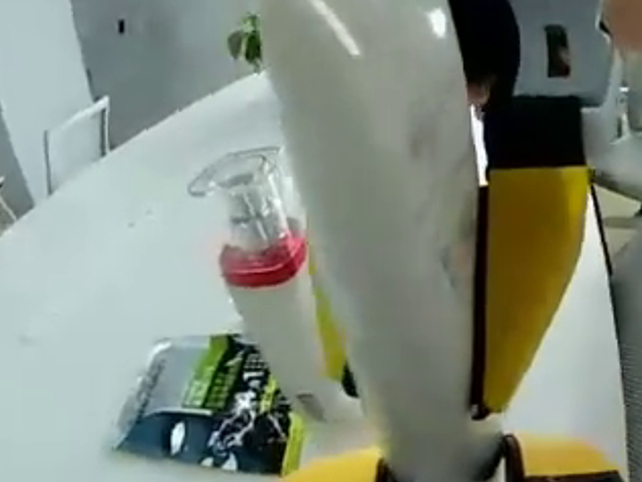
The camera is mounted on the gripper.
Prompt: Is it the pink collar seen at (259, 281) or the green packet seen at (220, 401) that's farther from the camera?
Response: green packet

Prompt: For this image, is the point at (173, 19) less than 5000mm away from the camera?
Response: Yep.

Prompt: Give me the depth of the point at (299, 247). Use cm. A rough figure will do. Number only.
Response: 19

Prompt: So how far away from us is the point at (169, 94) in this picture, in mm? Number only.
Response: 3028

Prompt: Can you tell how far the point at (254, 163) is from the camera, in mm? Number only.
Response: 184

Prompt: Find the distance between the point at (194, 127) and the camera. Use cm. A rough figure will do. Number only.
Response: 107

